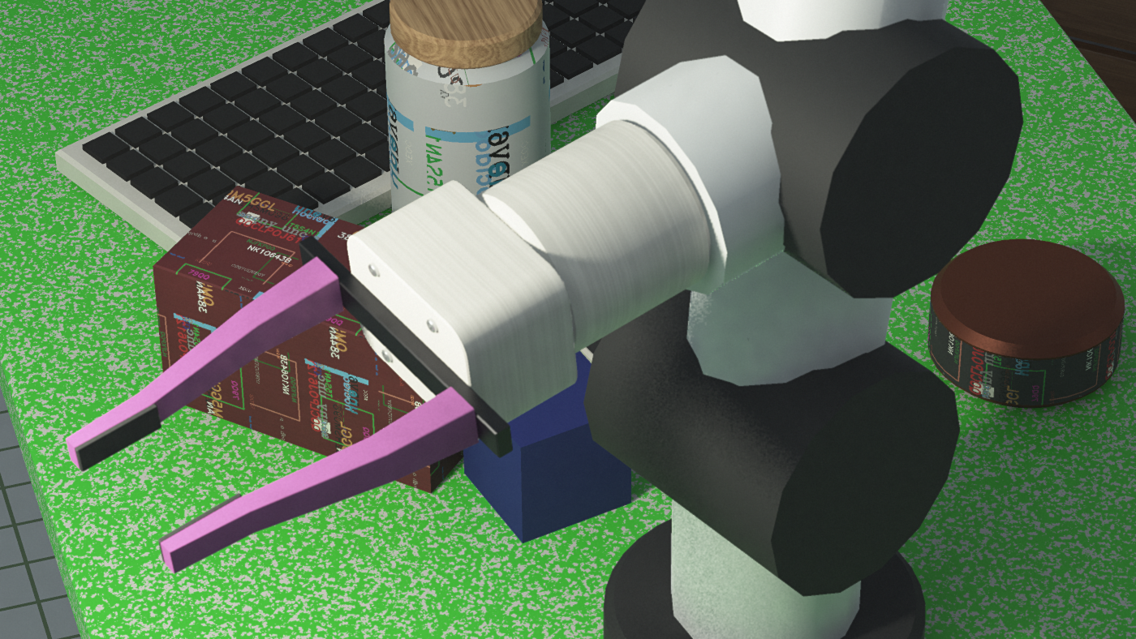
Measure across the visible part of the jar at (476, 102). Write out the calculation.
Real span ≈ 7.2 cm
Opposite edges: (387, 106), (549, 99)
Span in pixels = √((549 − 387)² + (106 − 99)²) = 162 px
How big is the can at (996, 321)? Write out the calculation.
Real span ≈ 8.4 cm
Opposite edges: (929, 317), (1122, 329)
Span in pixels = √((1122 − 929)² + (329 − 317)²) = 193 px
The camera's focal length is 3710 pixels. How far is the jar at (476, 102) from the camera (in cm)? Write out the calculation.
Depth = focal length × real span ÷ span in pixels = 3710 × 7.2 ÷ 162 = 164.9 cm
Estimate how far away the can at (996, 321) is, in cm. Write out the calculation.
Depth = focal length × real span ÷ span in pixels = 3710 × 8.4 ÷ 193 = 161.5 cm
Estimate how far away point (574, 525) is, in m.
1.564
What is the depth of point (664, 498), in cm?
157.8
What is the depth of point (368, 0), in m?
1.884
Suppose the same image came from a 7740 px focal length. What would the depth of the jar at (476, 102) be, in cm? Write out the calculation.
Depth = focal length × real span ÷ span in pixels = 7740 × 7.2 ÷ 162 = 344.0 cm
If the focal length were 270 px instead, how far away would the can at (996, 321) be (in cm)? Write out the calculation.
Depth = focal length × real span ÷ span in pixels = 270 × 8.4 ÷ 193 = 11.8 cm
